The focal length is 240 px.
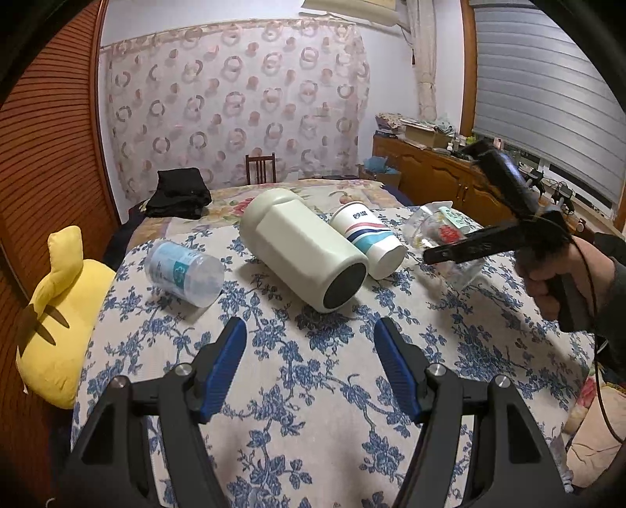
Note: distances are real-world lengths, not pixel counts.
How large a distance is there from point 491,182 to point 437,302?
0.477 feet

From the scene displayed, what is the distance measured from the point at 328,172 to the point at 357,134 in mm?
456

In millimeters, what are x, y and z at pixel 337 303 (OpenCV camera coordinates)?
(24, 41, 224)

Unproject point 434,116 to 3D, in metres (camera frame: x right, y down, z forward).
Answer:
(1.080, -1.252, 1.625)

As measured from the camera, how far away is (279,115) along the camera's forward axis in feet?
5.567

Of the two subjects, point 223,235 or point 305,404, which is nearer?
point 305,404

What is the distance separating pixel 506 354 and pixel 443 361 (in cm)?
8.5

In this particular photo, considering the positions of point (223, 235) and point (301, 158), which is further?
point (301, 158)

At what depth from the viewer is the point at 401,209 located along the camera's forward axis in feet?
1.501

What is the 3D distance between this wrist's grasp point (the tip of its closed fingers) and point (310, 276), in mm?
73

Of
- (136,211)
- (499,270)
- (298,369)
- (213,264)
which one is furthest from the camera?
(136,211)

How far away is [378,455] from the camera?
12.1cm

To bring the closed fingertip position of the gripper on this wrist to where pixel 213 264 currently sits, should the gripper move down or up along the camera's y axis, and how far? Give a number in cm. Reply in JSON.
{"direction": "up", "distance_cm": 3.0}

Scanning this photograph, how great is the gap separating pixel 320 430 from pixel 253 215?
0.212 m

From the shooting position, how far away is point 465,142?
1430 mm

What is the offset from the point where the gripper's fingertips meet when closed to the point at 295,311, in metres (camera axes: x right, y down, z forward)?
(-0.015, 0.017, 0.105)

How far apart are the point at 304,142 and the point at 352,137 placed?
1.433 feet

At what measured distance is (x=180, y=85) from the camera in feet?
4.197

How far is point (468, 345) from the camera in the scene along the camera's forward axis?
7.63 inches

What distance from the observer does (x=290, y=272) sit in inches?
8.55

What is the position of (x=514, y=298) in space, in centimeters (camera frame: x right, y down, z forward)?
(28.4, 5.5, 24.4)

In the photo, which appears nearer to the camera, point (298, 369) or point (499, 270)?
point (298, 369)

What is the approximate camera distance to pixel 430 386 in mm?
67

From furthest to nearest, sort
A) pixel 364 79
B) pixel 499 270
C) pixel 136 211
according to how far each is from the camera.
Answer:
1. pixel 364 79
2. pixel 136 211
3. pixel 499 270

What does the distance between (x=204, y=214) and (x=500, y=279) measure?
3.633ft

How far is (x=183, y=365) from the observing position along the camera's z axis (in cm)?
7.3

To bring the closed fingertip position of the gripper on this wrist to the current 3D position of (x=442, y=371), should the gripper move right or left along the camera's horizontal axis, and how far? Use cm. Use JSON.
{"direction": "right", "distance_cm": 4.7}
